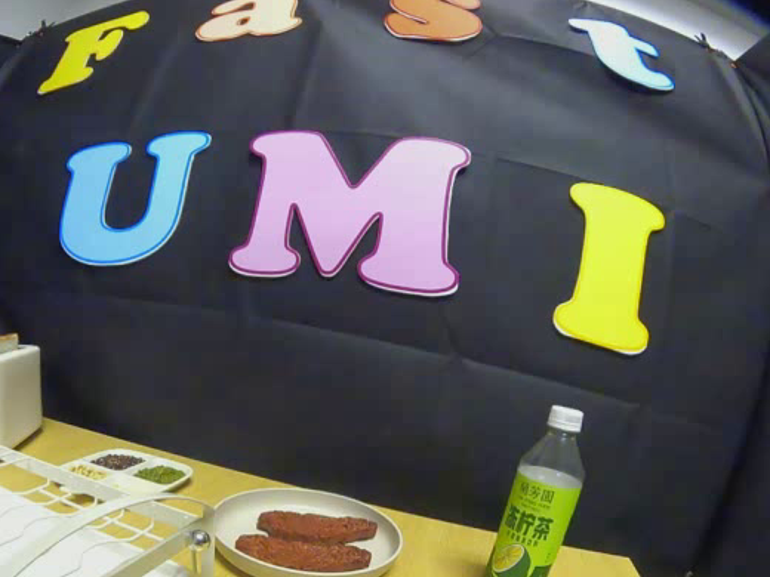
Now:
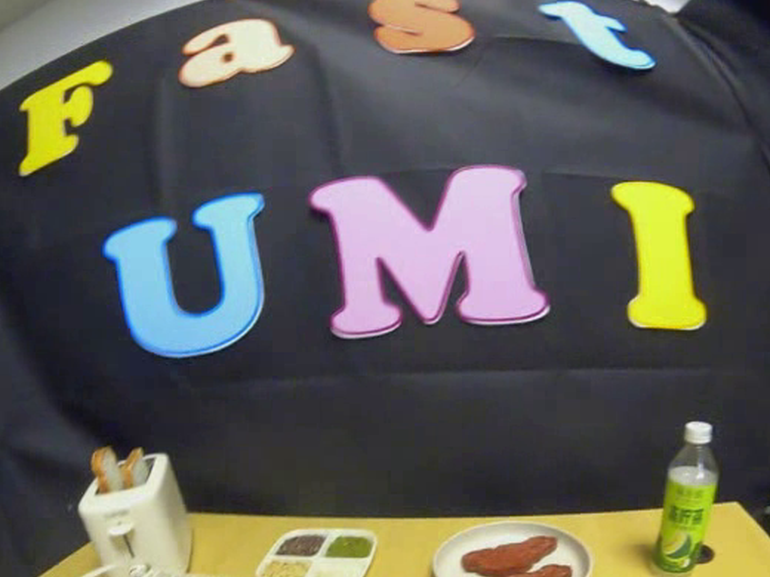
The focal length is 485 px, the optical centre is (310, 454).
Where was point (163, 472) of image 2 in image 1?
[23, 357]
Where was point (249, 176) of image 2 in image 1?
[208, 118]
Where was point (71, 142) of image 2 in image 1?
[87, 72]
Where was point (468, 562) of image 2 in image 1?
[264, 519]
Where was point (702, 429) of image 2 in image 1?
[570, 414]
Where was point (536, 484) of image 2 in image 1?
[393, 474]
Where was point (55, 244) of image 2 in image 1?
[36, 153]
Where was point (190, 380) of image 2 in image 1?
[93, 290]
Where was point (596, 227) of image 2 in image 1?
[539, 219]
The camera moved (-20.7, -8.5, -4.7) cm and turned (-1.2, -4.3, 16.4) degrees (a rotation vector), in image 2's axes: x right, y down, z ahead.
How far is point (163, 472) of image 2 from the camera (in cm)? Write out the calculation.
Same point in image 1: (23, 357)
Lens distortion: too large to triangulate
Estimated depth ~ 69.6 cm
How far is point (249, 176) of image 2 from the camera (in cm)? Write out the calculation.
Same point in image 1: (208, 118)
Lens distortion: too large to triangulate
Estimated depth ~ 69.2 cm
